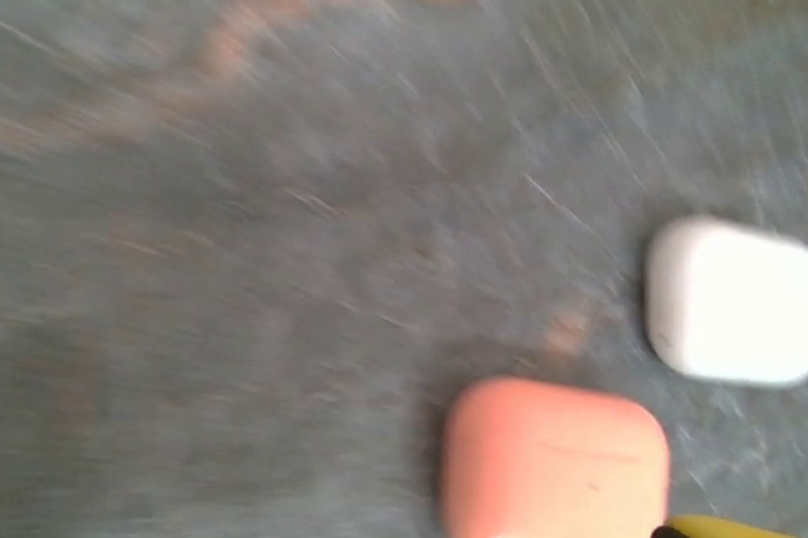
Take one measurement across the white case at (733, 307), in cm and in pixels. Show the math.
True size ≈ 4.5 cm
Edges: (728, 384), (739, 225)
Apparent size = √((739 - 728)² + (384 - 225)²) = 159 px
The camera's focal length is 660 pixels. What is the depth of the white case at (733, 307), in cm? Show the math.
Distance from the camera = focal length · true size / apparent size = 660 · 4.5 / 159 = 18.7 cm
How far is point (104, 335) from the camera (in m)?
0.130
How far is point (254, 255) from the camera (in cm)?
14.4
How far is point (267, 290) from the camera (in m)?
0.145
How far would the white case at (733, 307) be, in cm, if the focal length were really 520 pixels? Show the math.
Distance from the camera = focal length · true size / apparent size = 520 · 4.5 / 159 = 14.7 cm
